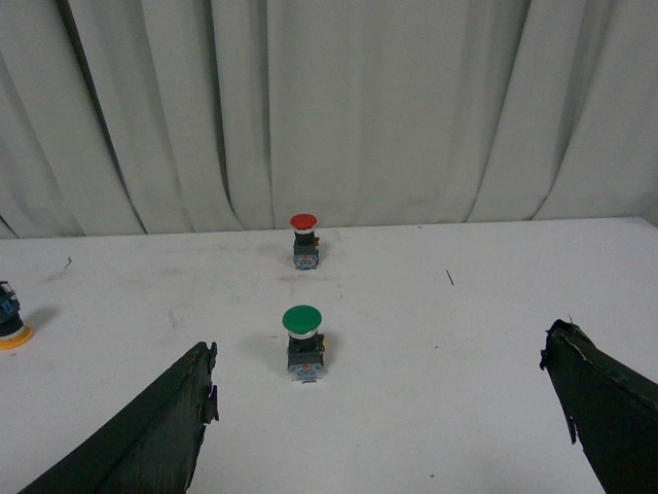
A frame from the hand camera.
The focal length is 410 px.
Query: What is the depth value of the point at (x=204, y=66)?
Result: ~54.8 cm
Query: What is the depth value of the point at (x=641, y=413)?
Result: ~7.4 cm
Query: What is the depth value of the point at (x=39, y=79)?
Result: ~55.2 cm
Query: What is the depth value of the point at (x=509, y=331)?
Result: ~48.4 cm
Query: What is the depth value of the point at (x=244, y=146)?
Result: ~61.0 cm
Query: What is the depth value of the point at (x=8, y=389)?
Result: ~43.5 cm
